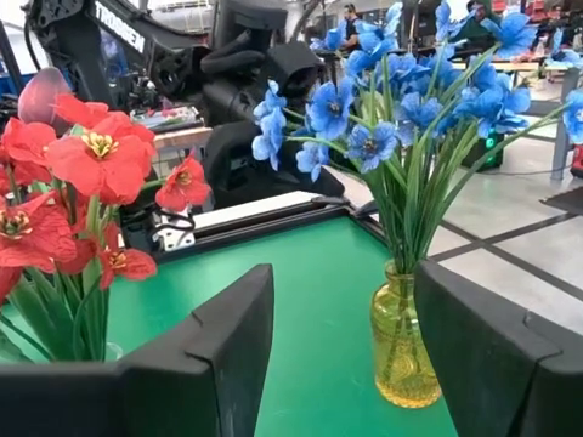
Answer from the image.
Estimate how far from the lens the point at <581, 240> is. A rough figure will do.
=> 7 feet.
Tell me the distance from the camera to the point at <549, 146>. A rough figure will do.
=> 12 feet.
Straight-line distance, the point at <581, 240> to the point at <232, 389>? A rough figure will do.
=> 9 feet.
Quick one: depth of the point at <544, 230>? A rough figure will do.
=> 8 feet.
